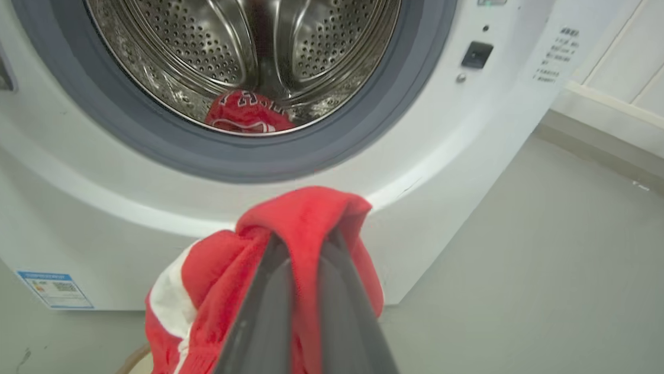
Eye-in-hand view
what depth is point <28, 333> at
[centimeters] 41.9
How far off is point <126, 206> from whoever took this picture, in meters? 0.318
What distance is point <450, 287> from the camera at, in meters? 0.666
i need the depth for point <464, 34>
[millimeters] 260
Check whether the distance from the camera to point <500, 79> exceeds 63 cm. no
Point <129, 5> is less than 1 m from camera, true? yes
